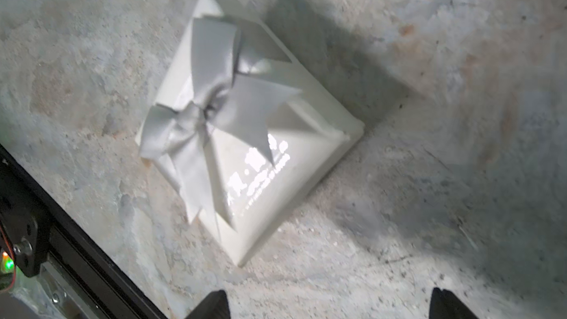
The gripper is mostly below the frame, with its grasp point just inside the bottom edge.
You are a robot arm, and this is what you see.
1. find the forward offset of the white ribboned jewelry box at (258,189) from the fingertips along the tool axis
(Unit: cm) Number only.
2.1
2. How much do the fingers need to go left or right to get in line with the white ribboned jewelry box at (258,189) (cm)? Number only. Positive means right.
-2.5
